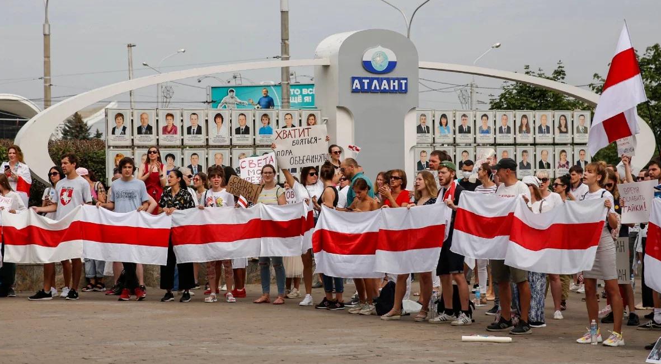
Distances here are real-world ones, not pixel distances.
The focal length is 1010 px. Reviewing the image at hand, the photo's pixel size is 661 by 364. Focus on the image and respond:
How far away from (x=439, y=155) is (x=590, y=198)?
2.80 meters

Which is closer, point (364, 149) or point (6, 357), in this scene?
point (6, 357)

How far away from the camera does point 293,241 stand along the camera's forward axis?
1434 cm

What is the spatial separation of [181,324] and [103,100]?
14679 millimetres

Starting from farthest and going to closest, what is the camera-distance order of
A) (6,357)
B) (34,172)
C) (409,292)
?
(34,172), (409,292), (6,357)

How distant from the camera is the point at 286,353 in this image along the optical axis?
9117mm

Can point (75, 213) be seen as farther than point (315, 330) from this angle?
Yes

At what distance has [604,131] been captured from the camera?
34.0ft

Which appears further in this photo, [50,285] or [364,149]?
[364,149]

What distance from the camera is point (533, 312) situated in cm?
1154

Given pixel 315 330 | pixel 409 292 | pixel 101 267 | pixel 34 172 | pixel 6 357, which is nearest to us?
pixel 6 357

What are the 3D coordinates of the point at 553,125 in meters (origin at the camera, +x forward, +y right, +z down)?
(29.32, 6.50, -1.64)

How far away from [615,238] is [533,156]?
18.8 metres

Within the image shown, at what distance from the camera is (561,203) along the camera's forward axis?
10.5 meters

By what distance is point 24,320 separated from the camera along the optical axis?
11963mm

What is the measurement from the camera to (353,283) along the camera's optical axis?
1764 centimetres

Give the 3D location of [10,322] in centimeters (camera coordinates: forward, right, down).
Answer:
(1173, -373, 164)

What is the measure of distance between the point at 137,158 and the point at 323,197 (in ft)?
39.5

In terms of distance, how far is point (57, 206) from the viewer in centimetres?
1528

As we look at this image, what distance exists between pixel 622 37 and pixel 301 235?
18.9 feet

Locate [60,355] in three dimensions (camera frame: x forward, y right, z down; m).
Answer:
(9.00, -2.42, 1.56)

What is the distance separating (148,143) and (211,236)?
10693 mm

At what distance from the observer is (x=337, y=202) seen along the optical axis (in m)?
14.0
